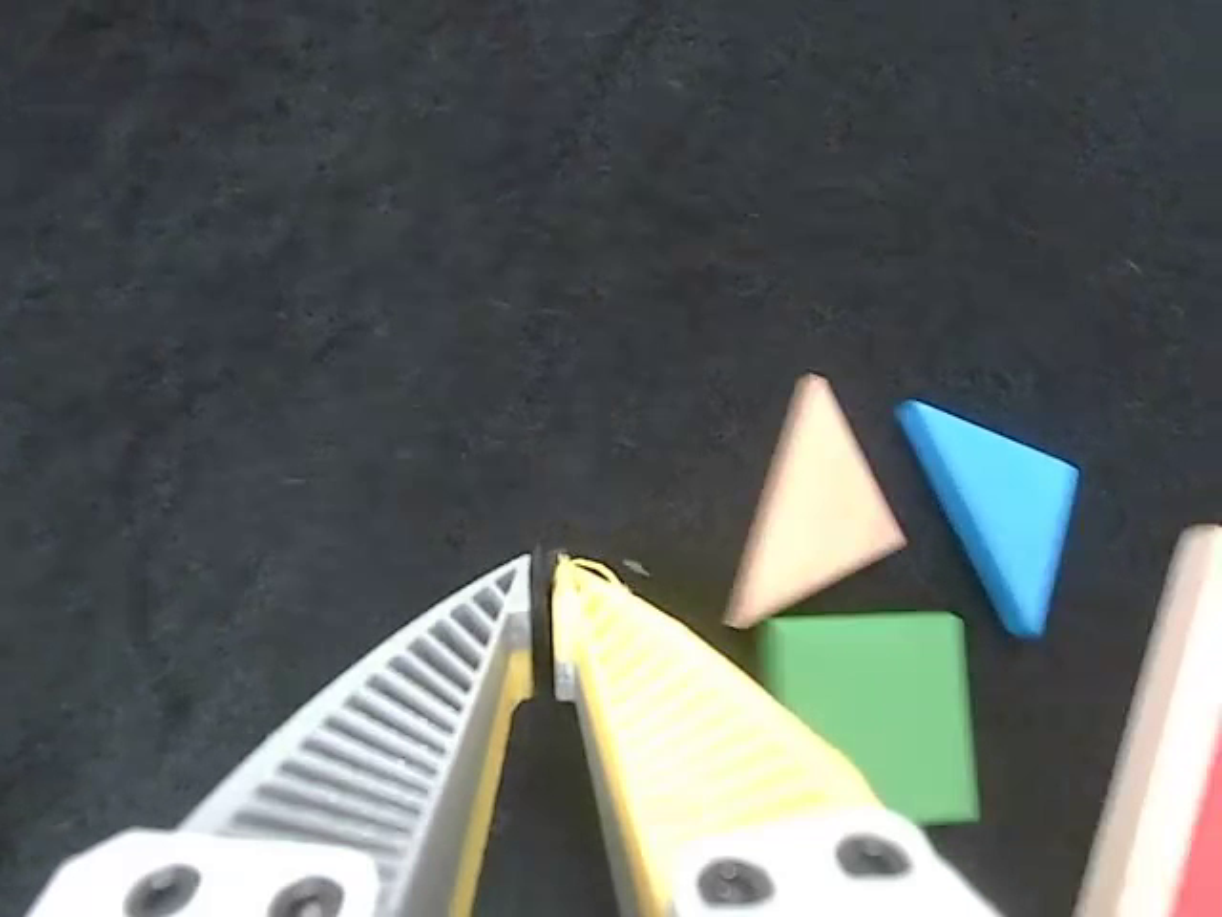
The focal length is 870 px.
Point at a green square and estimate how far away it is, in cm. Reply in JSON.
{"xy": [875, 682], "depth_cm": 15.0}
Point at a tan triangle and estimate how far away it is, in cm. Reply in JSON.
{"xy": [825, 524], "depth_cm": 15.4}
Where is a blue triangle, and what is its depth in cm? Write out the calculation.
Pixel: (1003, 491)
Endpoints: (953, 529), (1071, 466)
Size in pixels = √((1071 - 953)² + (529 - 466)²) = 134 px
Actual size ≈ 2.5 cm
Distance = focal length × actual size / size in pixels = 870 × 2.5 / 134 = 16.2 cm
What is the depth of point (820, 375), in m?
0.168
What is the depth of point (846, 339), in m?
0.171
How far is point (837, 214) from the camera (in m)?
0.176
